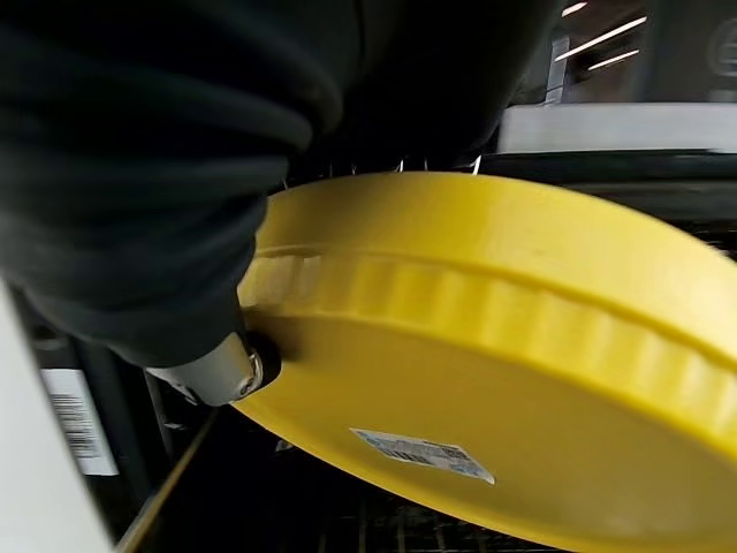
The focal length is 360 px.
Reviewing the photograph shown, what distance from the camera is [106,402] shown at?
174 millimetres

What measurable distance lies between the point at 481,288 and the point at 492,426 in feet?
0.180

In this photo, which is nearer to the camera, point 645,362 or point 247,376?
point 645,362

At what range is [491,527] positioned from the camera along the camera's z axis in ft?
0.687

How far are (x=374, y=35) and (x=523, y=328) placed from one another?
5.6 centimetres

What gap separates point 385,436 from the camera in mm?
152

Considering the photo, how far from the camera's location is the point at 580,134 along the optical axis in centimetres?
11.5

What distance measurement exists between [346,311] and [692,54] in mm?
169

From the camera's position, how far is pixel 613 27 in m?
0.135

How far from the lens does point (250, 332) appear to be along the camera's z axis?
0.328 feet

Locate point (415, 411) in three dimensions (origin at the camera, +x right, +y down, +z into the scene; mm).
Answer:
(21, 37, 115)

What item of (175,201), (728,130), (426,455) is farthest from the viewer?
(426,455)

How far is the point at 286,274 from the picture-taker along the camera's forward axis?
9.1 cm

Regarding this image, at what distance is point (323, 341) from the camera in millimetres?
93

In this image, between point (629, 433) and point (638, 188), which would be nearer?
point (629, 433)

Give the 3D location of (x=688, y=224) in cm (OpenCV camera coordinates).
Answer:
(11.8, -2.5, 12.6)

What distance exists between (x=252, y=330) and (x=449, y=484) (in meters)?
0.143

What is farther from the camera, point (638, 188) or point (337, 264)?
point (638, 188)

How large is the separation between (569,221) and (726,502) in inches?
3.61

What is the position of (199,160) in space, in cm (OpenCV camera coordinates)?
(-2.2, -1.9, 5.2)

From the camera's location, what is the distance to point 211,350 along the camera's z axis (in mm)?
82

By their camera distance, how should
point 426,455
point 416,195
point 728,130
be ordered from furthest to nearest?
1. point 426,455
2. point 728,130
3. point 416,195

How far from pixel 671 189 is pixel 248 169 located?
13.9 cm
